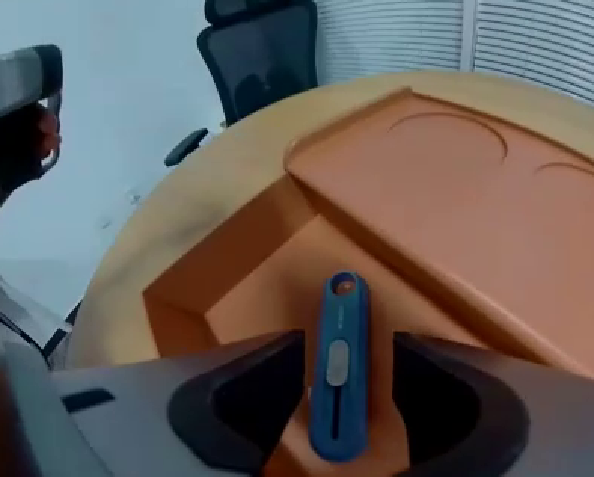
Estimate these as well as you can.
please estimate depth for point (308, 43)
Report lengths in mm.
about 740 millimetres
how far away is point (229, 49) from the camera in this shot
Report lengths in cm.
about 80.1 centimetres
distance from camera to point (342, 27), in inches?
about 27.1 inches
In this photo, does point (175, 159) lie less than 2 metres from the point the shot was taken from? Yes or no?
yes
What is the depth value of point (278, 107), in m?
about 0.420 metres
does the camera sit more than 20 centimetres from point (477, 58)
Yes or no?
yes
